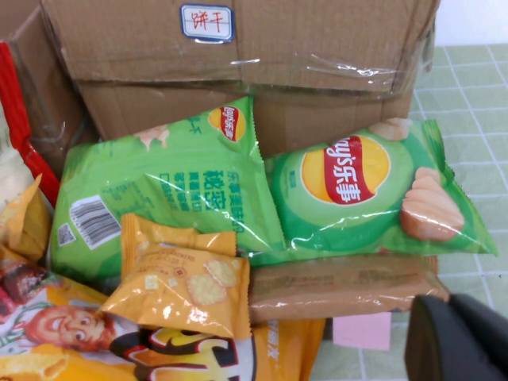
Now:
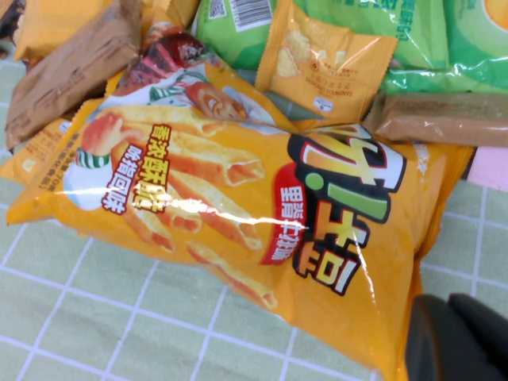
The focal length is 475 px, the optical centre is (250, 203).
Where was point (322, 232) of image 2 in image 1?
out of view
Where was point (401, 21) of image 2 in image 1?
[233, 216]
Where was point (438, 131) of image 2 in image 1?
[291, 310]
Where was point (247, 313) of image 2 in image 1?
out of view
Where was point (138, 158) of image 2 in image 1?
out of view
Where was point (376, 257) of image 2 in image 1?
out of view
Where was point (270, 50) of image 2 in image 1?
[127, 260]
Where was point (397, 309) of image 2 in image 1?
out of view
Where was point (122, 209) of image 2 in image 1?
out of view
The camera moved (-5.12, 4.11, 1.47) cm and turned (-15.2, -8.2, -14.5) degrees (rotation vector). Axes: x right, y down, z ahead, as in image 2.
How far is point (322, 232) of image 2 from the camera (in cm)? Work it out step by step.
In image 1: out of view, so can't triangulate
Depth by eye ≈ 24.0 cm
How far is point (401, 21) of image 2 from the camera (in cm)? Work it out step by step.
In image 1: (233, 216)
Lens distortion: small
Without the rotation = (233, 216) rotated by (15.2, 8.2, 14.5) degrees = (315, 93)
Shift in x = 315 − 401 = -86 px
Pixels from centre = 315 − 250 = 65 px
Depth = (focal length × move right − pixels from centre × move ahead) ÷ shift = (475 × (-5.12) − 65 × 1.47) ÷ (-86) = (-2432 − 95.55) ÷ (-86) = -2527.55 ÷ (-86) = 29.4 cm
